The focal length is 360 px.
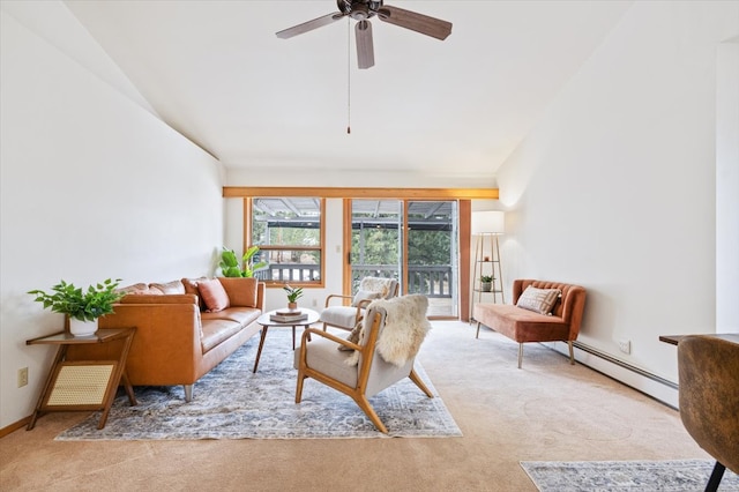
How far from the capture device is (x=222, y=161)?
559 cm

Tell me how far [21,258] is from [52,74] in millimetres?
1324

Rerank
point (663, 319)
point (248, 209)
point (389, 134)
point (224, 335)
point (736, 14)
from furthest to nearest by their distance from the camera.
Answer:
point (248, 209) → point (389, 134) → point (224, 335) → point (663, 319) → point (736, 14)

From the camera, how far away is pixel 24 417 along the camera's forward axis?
2305 mm

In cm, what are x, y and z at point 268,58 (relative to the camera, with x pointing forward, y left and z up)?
(352, 100, 186)

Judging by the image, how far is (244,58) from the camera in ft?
11.5

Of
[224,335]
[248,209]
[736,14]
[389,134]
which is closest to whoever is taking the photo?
[736,14]

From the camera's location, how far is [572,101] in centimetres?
382

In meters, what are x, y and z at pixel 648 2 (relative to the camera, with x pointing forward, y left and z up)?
(2.79, -2.18, 1.90)

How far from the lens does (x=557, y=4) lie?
2938 mm

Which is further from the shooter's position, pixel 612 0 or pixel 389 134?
pixel 389 134

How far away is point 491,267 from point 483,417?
3.66 m

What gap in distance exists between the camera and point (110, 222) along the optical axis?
10.3ft

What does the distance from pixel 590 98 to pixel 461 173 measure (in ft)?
7.96

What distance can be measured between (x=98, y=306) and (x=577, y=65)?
15.3 ft

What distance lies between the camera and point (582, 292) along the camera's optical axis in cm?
349

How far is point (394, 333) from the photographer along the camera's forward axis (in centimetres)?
232

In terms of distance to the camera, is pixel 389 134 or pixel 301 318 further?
pixel 389 134

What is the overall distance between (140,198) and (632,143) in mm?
4595

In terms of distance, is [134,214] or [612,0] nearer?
[612,0]

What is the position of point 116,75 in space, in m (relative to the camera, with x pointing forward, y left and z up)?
(3.54, 2.52, 1.69)

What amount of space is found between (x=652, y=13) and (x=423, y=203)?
3.69 m

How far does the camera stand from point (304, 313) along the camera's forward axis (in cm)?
371
